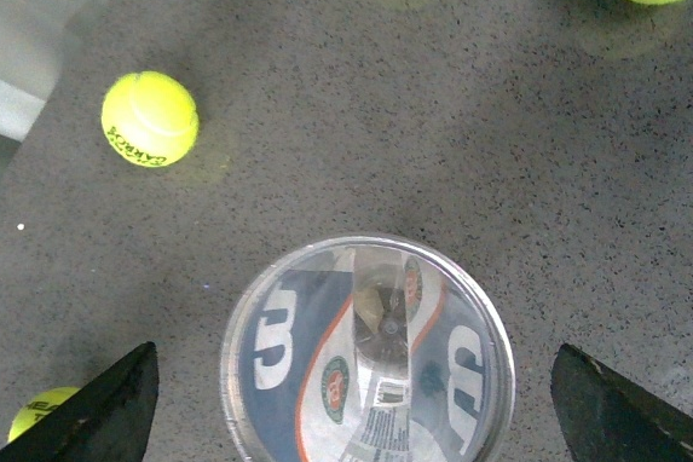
[request] You're trying to reach the yellow ball seen at (149, 109). Move left or right?
[reply] left
[request] how far ahead of the gripper tips is the yellow ball seen at (149, 109) along its axis
I need it in cm.
[reply] roughly 26.8 cm
